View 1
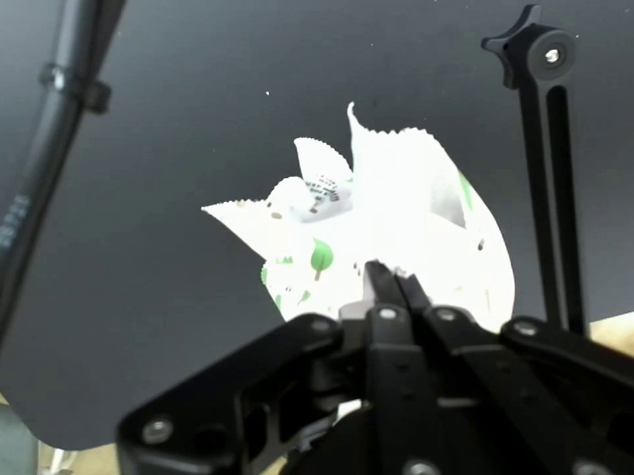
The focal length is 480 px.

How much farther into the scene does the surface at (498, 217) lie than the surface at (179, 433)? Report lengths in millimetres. 454 millimetres
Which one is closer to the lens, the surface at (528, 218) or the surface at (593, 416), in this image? the surface at (593, 416)
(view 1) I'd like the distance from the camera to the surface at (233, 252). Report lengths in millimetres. 539 millimetres
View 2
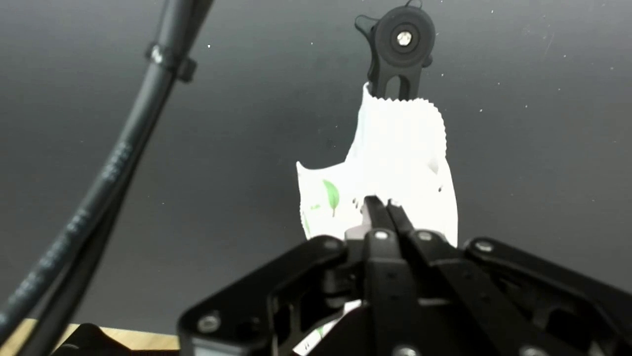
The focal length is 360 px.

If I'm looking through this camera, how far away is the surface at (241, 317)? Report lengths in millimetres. 87 millimetres
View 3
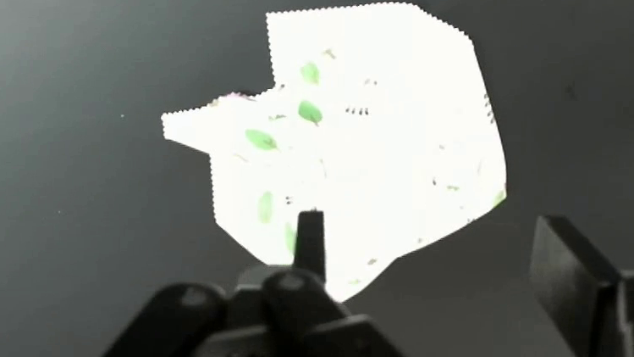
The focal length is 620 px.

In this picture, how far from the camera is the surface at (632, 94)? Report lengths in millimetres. 333 millimetres
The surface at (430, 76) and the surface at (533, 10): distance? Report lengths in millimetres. 62 millimetres
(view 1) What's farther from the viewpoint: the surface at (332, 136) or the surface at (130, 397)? the surface at (130, 397)
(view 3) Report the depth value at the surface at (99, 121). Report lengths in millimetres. 341 millimetres
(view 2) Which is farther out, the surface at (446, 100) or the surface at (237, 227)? the surface at (237, 227)
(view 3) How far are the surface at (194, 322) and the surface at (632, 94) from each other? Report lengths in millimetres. 304 millimetres
